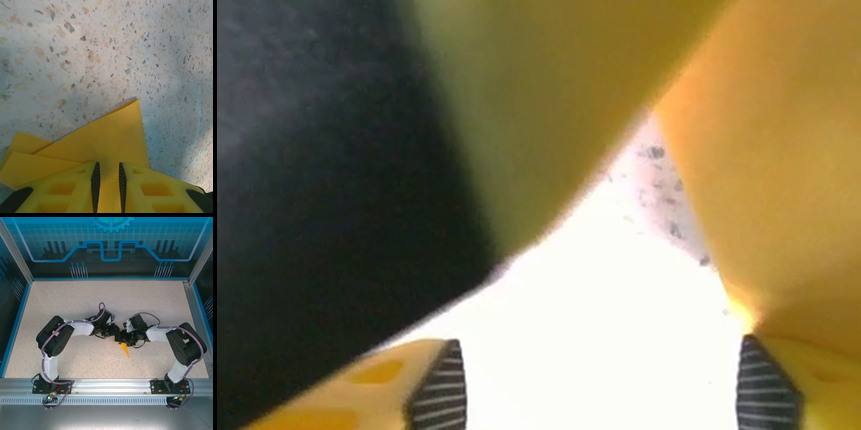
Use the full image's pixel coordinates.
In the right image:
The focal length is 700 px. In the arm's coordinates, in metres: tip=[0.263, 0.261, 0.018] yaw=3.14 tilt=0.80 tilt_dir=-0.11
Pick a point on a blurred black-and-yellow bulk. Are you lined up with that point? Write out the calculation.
Blurred black-and-yellow bulk: at (292, 36)
Spot straight below the gripper: (680, 317)
Error right in the image ≈ 0.014 m (measured in the arm's xy plane; from this camera angle, the point appears left of the landing spot)
Error up in the image ≈ 0.057 m
Image right, in the arm's axes = (cos(yaw), sin(yaw)) = (cos(3.14), sin(3.14)) = (-1.000, 0.002)
Image up, in the arm's axes = (-sin(yaw), cos(yaw)) = (-0.002, -1.000)
Move = error right · image right + error up · image up = 0.014 · (-1.000, 0.002) + 0.057 · (-0.002, -1.000) = (-0.014, -0.057) m
New position = tip + move = (0.263, 0.261) + (-0.014, -0.057) = (0.249, 0.204) m
Distance to move = √((-0.014)² + (-0.057)²) = 0.059 m
Lined up (within 0.02 m)? 0.059 ≥ 0.02, so no
